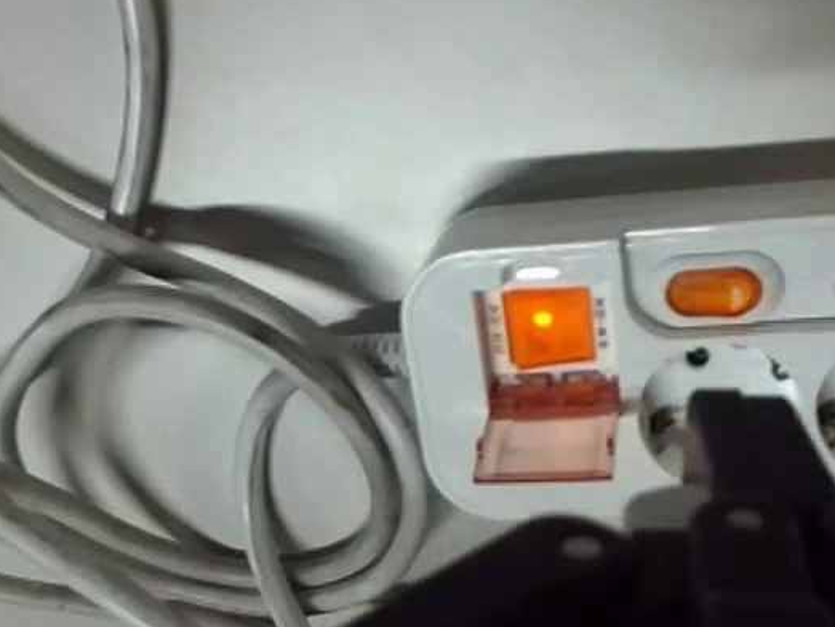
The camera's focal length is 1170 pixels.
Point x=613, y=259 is 4 cm above the table.
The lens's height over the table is 29 cm.
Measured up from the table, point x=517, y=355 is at 4 cm.
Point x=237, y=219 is 0 cm above the table.
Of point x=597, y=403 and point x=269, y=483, point x=269, y=483 is lower.
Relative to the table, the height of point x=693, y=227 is 4 cm.
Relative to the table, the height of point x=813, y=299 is 4 cm.
